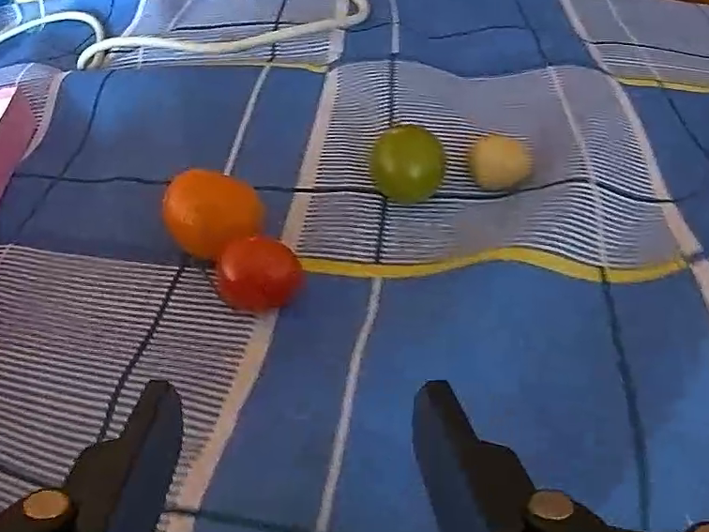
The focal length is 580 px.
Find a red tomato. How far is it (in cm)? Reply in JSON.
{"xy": [259, 271], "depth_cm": 20.0}
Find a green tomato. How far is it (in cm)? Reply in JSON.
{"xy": [404, 157], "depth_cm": 23.3}
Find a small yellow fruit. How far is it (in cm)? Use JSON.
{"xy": [498, 161], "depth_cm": 23.6}
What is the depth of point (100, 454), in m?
0.088
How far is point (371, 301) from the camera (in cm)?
20.9
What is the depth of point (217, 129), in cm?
30.0
